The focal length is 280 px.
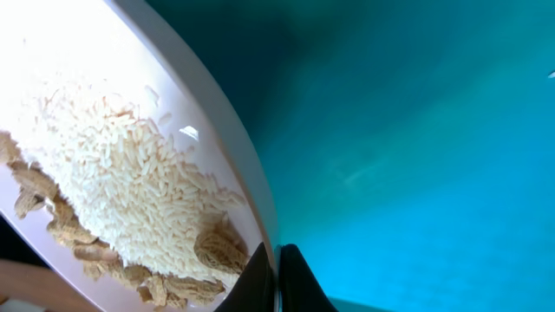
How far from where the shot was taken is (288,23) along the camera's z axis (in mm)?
124

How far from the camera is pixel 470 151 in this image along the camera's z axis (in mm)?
134

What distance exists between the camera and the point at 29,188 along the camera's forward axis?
0.14m

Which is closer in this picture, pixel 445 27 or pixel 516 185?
pixel 445 27

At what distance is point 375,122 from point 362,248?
0.299 feet

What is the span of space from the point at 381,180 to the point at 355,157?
2.0cm

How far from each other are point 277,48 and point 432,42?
0.216ft

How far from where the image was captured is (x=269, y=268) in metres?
0.07

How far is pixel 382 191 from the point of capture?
15.8cm

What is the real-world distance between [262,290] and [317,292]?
12 mm

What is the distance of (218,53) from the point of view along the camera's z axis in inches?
5.46

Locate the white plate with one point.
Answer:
(130, 78)

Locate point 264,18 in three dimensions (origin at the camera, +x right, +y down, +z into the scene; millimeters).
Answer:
(-6, -62, 125)

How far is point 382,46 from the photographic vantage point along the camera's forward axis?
0.392 ft

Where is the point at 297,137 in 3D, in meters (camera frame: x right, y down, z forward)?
(0.010, -0.011, 0.153)

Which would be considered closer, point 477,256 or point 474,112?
point 474,112

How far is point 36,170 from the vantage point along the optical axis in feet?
0.45

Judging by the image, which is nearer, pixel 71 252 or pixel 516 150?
pixel 516 150
